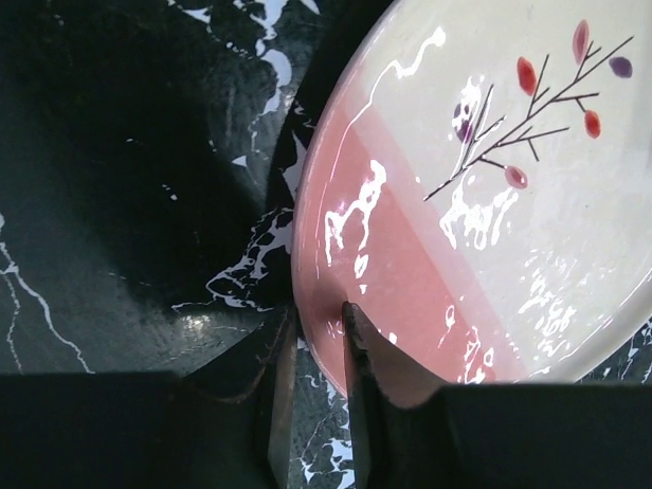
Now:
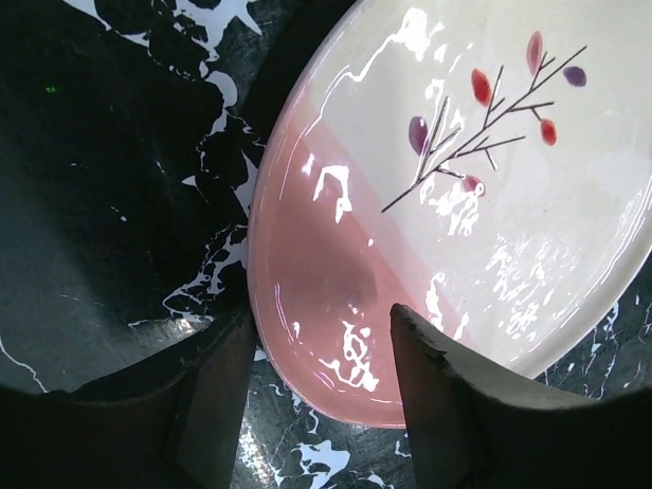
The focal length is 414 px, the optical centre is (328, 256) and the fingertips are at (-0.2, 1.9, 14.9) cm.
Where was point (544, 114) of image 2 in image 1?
[588, 106]
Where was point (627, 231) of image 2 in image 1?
out of view
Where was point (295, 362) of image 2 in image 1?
[335, 354]
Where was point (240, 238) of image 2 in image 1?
[286, 222]
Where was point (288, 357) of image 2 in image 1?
[328, 348]
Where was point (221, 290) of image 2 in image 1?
[264, 275]
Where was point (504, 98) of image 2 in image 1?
[549, 88]
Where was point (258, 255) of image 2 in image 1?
[304, 240]
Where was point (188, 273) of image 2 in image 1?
[233, 256]
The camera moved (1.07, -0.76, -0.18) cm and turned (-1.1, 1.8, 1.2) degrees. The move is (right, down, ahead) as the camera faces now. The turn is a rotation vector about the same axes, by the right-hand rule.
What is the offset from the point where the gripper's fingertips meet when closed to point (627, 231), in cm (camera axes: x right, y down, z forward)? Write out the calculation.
Match in image 1: out of view, so can't triangulate
Depth by eye ≈ 20.9 cm
Right of the camera ≈ 15.3 cm
Down from the camera ≈ -1.3 cm
Offset = (right, down, depth) − fingertips = (15.3, -1.3, 20.9) − (-0.2, 1.9, 14.9) = (15.5, -3.2, 6.0) cm
If I closed now, would that point be between the fingertips? no
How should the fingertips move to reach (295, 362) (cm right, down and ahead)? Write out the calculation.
Match in image 1: (335, 354)
Lens distortion: small
With the camera's turn undone = (335, 354) rotated by (1.1, -1.8, -1.2) degrees = (324, 346)
Parallax in x = 324 − 295 = 29 px
Pixels from centre = 324 − 328 = -4 px
Depth = (focal length × move right − pixels from centre × move ahead) / parallax = (414 × 1.07 − (-4) × (-0.18)) / 29 = (442.98 − 0.72) / 29 = 442.26 / 29 = 15.3 cm
Right of the camera = (x − centre x) × depth / focal length = (295 − 328) × 15.3 / 414 = -1.2 cm
Down from the camera = (y − centre y) × depth / focal length = (362 − 256) × 15.3 / 414 = 3.9 cm
Offset = (right, down, depth) − fingertips = (-1.2, 3.9, 15.3) − (-0.2, 1.9, 14.9) = (-1.0, 2.0, 0.4) cm
If I closed now, would that point be between the fingertips? maybe
